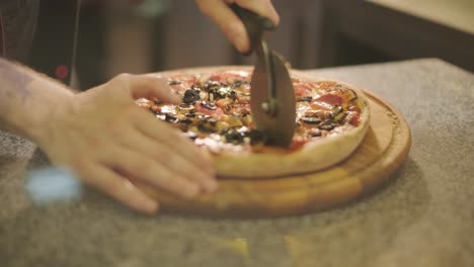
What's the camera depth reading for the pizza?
Around 881 mm.
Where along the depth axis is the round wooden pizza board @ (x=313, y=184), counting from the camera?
Around 815 mm.
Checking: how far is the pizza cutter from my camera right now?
Around 821 mm.
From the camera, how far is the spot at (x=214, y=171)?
Around 809 mm.
